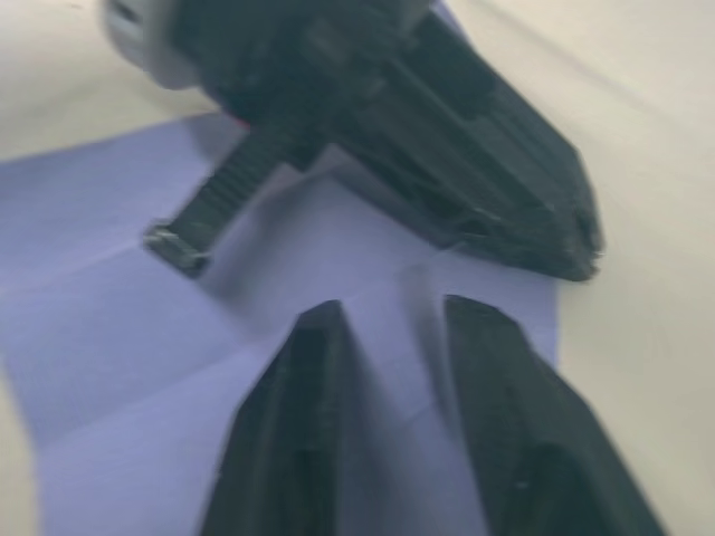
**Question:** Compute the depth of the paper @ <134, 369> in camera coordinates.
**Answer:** Approximately 92 millimeters.

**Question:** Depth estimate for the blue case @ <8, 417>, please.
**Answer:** I don't see the blue case anywhere in the frame.

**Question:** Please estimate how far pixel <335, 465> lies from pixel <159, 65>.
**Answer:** Approximately 88 millimeters.

